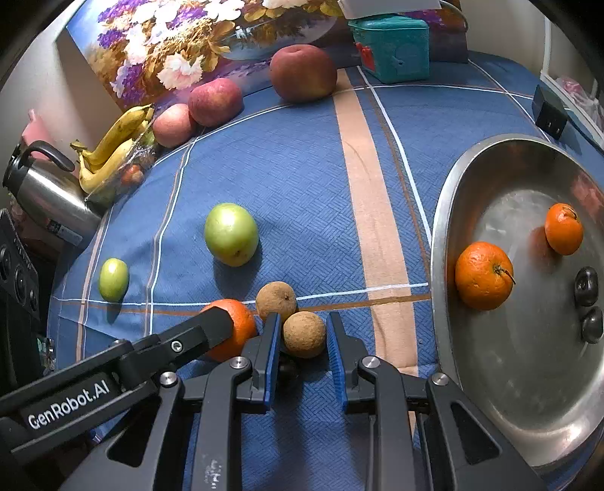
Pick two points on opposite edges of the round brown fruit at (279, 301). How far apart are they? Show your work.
Actual size ≈ 2.4 cm
Edges: (256, 305), (295, 299)
Apparent size = √((295 − 256)² + (305 − 299)²) = 39 px
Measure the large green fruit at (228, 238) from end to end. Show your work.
Actual size ≈ 3.9 cm
Edges: (218, 259), (244, 208)
Apparent size = √((244 − 218)² + (259 − 208)²) = 57 px
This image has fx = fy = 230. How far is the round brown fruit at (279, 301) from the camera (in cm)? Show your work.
Distance = focal length × actual size / apparent size = 230 × 2.4 / 39 = 14.2 cm
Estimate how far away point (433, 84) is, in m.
0.178
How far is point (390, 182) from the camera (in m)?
0.149
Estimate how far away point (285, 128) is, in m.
0.208
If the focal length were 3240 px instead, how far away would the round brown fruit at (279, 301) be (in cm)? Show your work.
Distance = focal length × actual size / apparent size = 3240 × 2.4 / 39 = 199.4 cm
